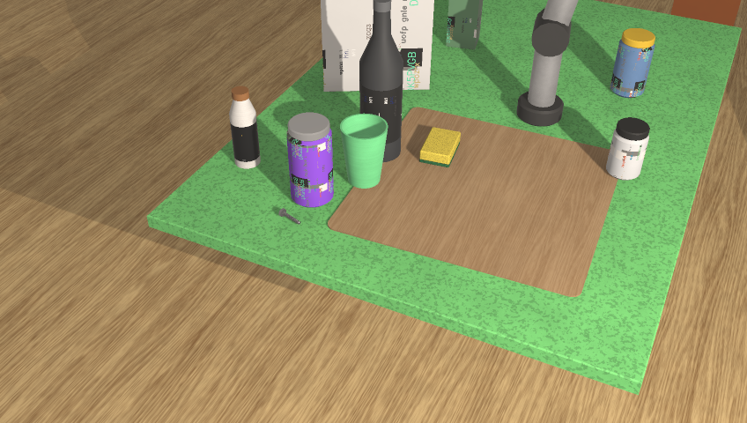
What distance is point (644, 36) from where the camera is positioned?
1.629 m

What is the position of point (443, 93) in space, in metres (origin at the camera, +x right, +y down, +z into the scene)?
(0.145, -0.244, 1.702)

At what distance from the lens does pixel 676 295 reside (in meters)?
2.538

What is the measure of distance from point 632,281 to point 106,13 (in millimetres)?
3480

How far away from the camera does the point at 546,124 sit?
5.247 feet

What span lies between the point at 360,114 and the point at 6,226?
1.839 meters

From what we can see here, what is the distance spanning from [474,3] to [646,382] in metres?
1.173

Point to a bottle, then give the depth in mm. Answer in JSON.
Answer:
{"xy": [382, 78], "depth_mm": 1394}

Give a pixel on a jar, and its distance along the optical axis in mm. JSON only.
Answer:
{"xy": [310, 159], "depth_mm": 1332}

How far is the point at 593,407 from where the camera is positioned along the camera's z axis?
220.1 cm

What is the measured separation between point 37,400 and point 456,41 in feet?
4.779

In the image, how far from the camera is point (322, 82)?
1736 mm

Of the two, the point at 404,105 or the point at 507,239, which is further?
the point at 404,105

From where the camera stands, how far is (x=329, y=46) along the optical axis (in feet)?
5.384

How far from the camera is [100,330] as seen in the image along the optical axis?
7.913 feet

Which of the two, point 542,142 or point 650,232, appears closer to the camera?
point 650,232

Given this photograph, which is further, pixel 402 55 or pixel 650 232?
pixel 402 55

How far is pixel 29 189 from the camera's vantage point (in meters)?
2.947

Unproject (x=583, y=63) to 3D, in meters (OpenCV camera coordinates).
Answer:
(0.463, -0.325, 1.806)
